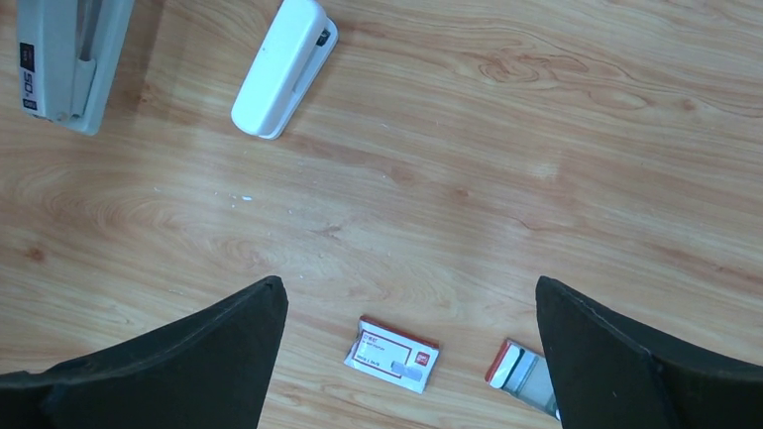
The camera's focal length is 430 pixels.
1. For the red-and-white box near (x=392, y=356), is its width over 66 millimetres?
no
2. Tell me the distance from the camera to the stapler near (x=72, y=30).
274 millimetres
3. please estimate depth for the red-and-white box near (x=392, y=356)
337 millimetres
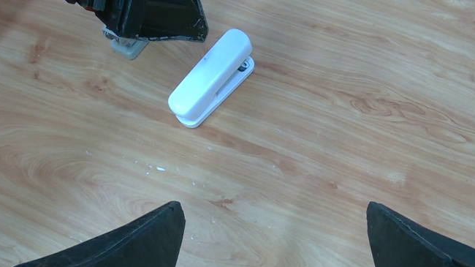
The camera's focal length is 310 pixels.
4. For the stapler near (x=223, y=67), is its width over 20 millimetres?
yes
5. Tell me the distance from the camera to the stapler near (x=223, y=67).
302 millimetres
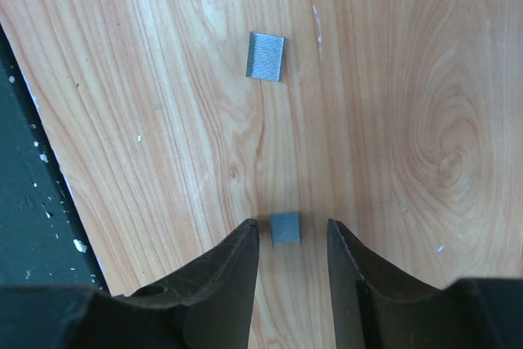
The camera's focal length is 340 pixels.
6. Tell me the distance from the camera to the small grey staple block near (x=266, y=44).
126 millimetres
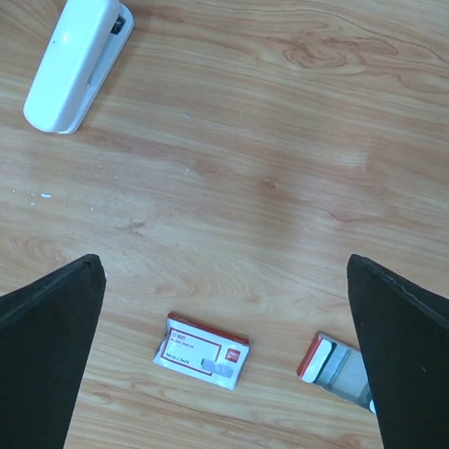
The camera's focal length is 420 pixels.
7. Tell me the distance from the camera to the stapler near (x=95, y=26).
264 millimetres
